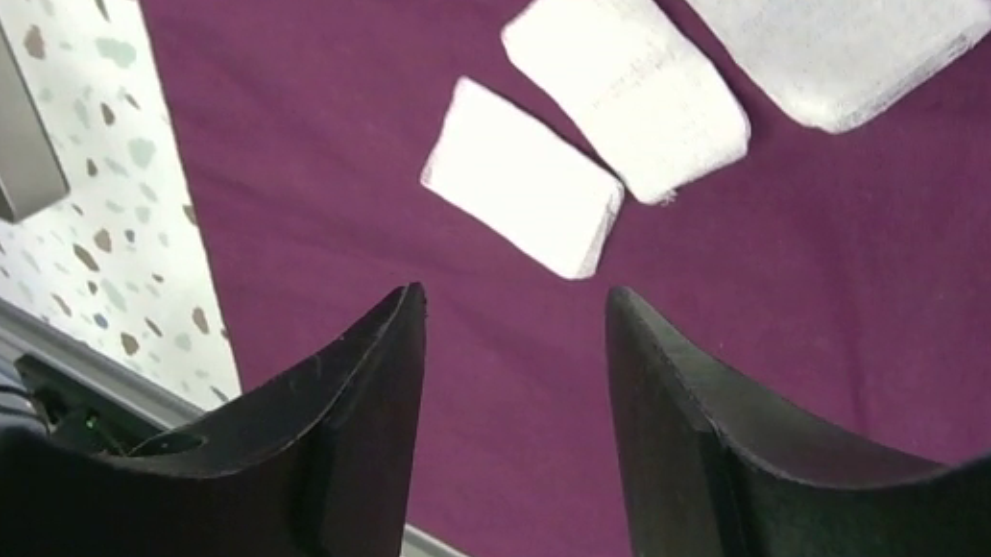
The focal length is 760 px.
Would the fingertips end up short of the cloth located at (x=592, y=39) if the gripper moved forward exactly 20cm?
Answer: no
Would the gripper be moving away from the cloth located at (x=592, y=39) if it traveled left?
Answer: yes
